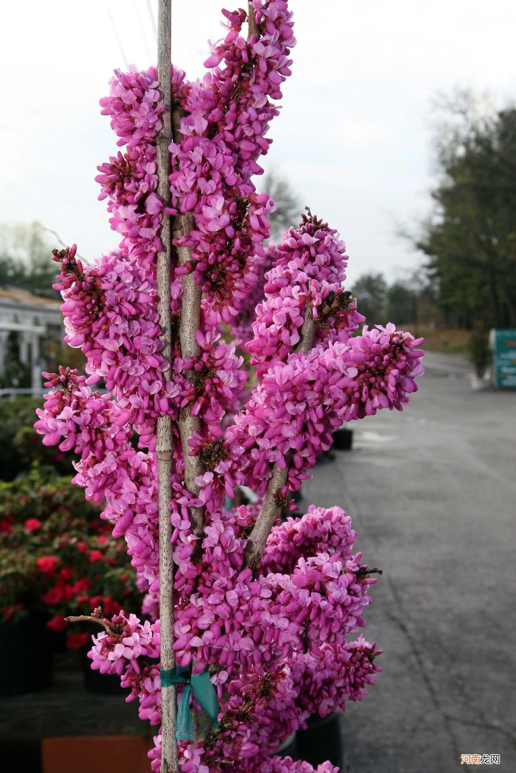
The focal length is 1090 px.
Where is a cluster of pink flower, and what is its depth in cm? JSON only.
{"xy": [106, 462], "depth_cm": 73.1}
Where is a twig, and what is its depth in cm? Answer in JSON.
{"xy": [277, 472], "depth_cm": 75.1}
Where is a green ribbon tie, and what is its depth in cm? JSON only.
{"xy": [199, 695], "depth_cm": 75.3}
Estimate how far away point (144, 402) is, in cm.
72.8
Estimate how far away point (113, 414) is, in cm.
74.1
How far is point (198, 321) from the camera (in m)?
0.747
